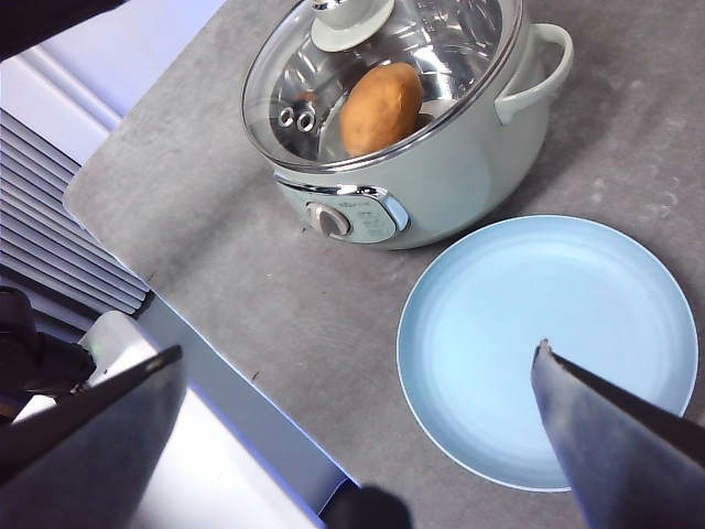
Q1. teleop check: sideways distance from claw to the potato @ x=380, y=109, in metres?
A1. 0.017 m right

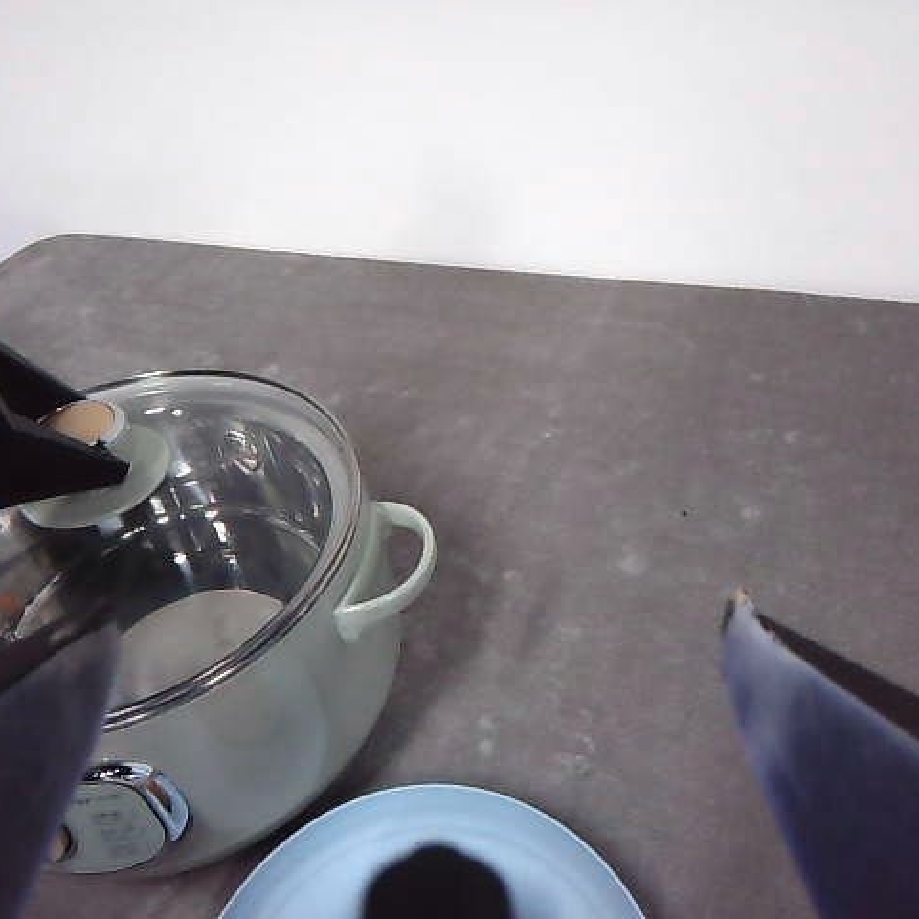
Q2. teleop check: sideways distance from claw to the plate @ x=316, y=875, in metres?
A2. 0.049 m left

